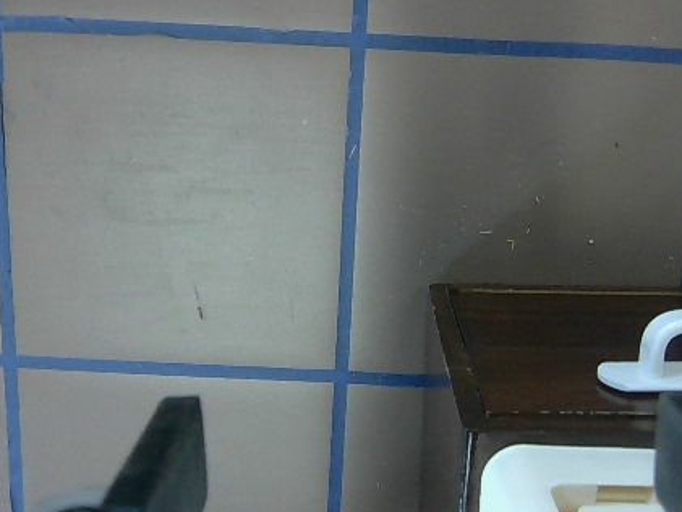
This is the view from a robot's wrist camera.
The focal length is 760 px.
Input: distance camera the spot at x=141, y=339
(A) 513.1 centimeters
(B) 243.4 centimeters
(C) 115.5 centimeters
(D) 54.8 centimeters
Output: (D) 54.8 centimeters
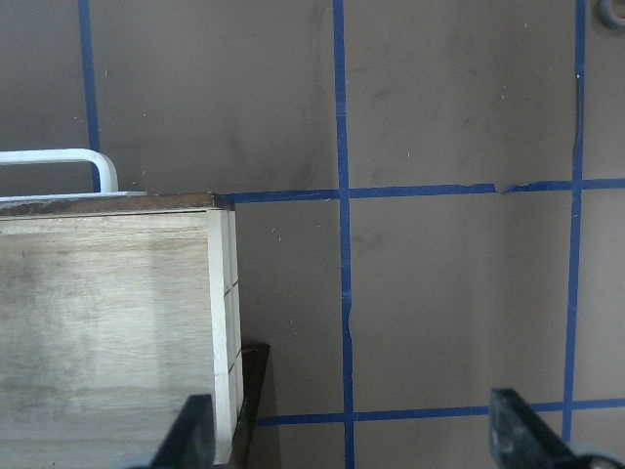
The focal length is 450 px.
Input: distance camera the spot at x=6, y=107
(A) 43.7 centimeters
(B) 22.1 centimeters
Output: (A) 43.7 centimeters
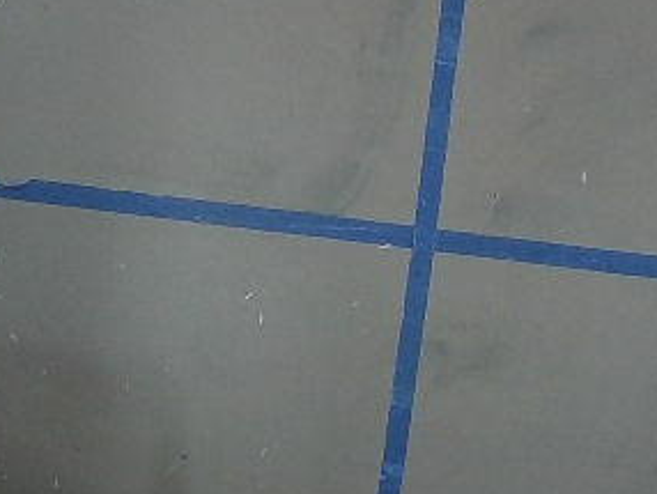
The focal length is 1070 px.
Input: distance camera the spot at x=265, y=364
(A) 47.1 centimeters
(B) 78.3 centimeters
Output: (A) 47.1 centimeters
